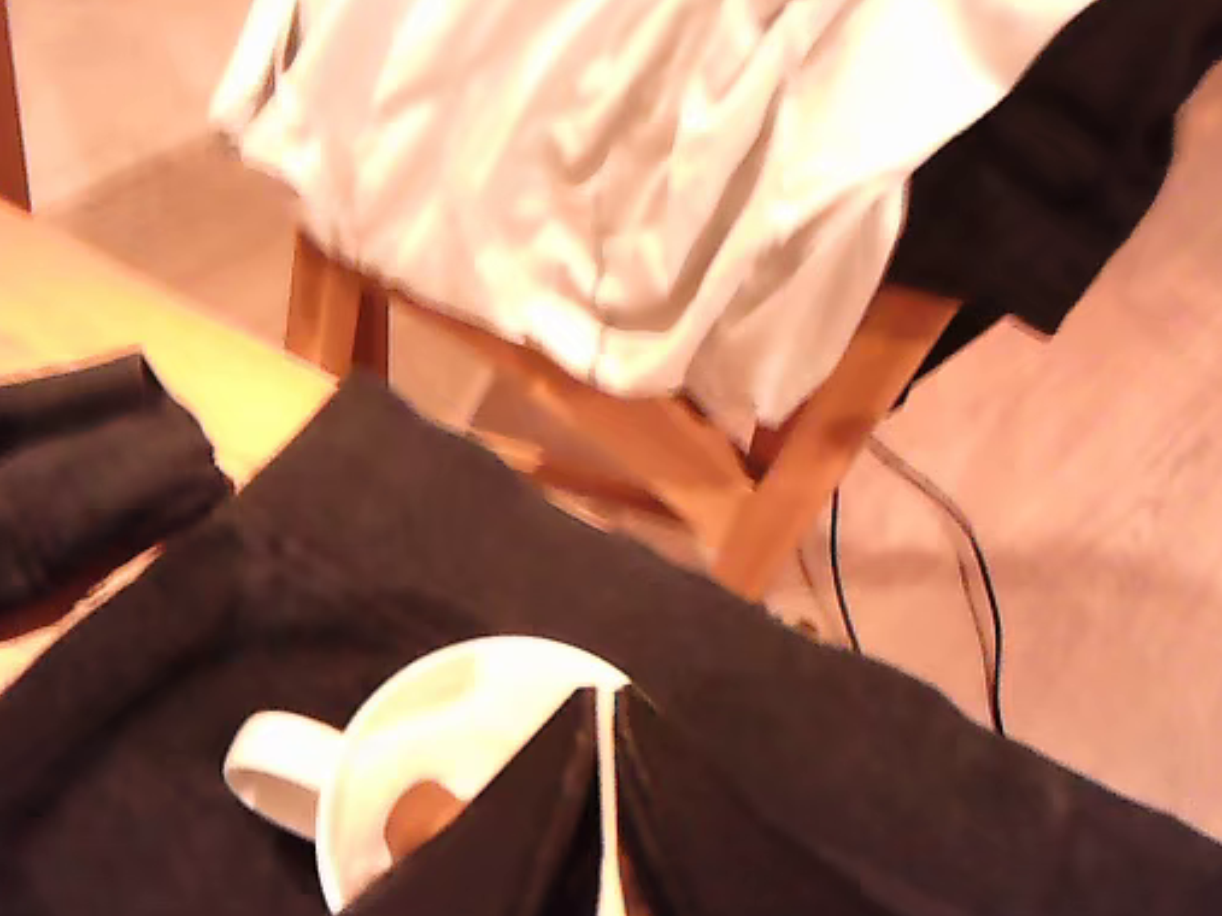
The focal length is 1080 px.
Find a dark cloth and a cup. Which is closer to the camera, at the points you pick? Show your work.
Dark cloth: at (1030, 198), depth ≈ 35.1 cm
Cup: at (451, 717), depth ≈ 25.6 cm
Comparison: 25.6 < 35.1
Closer to the camera: cup
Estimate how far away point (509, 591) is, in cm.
34.0
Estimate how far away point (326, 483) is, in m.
0.346
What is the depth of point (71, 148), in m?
1.432
